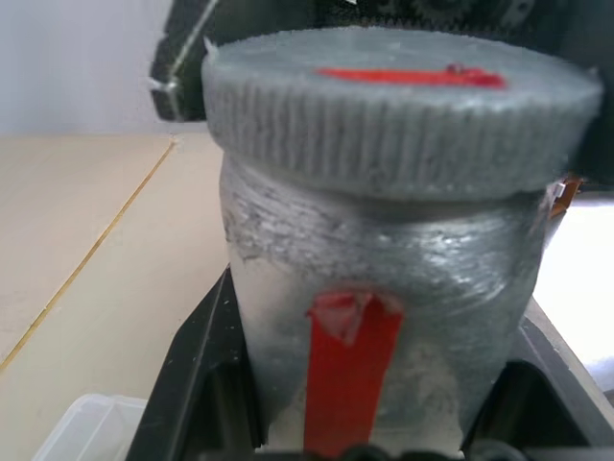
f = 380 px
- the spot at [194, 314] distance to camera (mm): 68
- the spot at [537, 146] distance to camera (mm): 48
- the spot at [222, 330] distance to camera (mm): 64
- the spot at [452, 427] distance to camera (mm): 61
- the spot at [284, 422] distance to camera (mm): 63
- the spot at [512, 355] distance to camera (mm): 60
